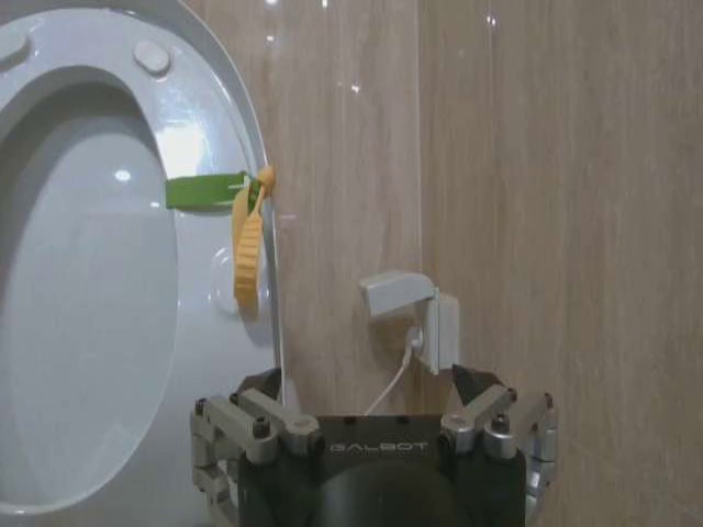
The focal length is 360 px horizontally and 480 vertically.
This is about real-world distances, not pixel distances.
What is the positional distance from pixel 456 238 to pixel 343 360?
0.261 m

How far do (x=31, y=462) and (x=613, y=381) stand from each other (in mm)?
525

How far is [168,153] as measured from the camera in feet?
1.090

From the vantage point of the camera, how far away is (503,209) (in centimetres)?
46.4

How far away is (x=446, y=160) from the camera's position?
62.5 cm

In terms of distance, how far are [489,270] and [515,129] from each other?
14.6cm

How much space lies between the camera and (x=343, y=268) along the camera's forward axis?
2.165 ft

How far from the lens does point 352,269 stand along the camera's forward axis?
66.3 cm

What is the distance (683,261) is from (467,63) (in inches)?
15.56

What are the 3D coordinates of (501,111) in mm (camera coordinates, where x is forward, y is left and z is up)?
(472, -196, 159)

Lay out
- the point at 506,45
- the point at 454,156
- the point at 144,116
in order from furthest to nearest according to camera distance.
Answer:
1. the point at 454,156
2. the point at 506,45
3. the point at 144,116

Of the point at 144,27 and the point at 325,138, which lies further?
the point at 325,138

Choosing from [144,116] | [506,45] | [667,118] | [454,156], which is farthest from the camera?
[454,156]

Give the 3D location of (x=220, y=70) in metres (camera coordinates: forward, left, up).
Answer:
(0.379, 0.146, 0.160)

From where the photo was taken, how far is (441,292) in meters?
0.635

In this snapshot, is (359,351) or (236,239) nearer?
(236,239)

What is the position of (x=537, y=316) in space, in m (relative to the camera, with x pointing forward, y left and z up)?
(0.402, -0.208, -0.041)

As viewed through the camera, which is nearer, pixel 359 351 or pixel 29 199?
pixel 29 199

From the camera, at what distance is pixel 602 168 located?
1.049 feet

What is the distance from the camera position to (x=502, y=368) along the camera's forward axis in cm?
46.7

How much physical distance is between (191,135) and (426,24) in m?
0.546

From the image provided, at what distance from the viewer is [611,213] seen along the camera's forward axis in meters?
0.311

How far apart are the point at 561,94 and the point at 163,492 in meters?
0.473
